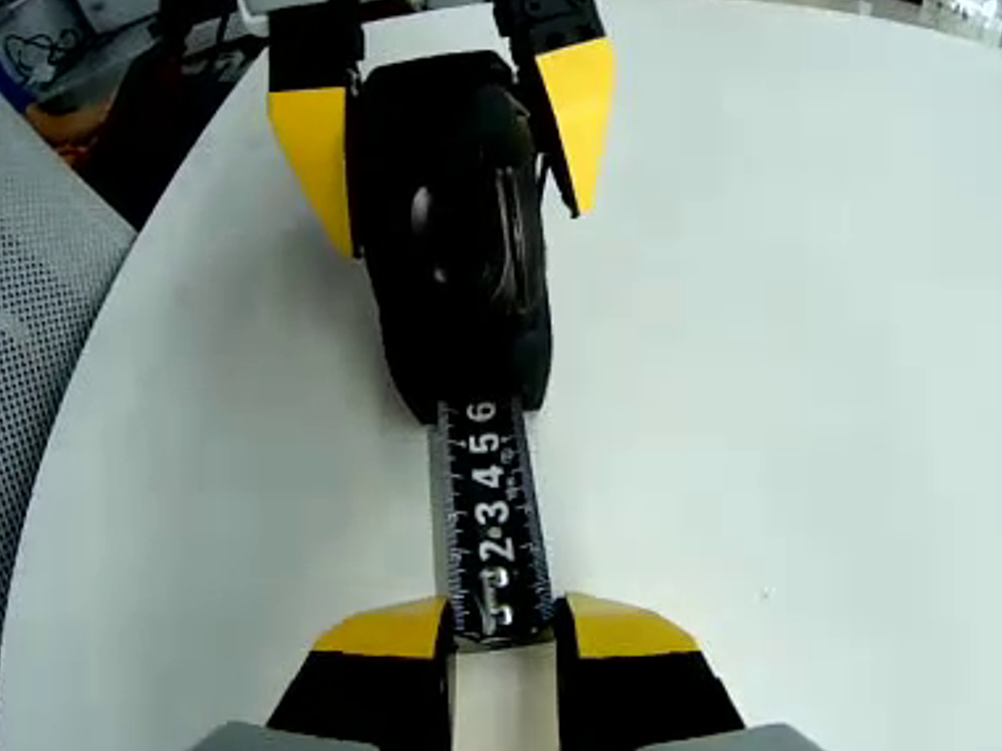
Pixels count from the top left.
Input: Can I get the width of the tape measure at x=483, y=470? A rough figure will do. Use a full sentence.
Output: The tape measure at x=483, y=470 has a width of 2 cm.
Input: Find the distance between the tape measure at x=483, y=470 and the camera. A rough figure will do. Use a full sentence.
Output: The estimated depth of the tape measure at x=483, y=470 from the camera is 13 cm.
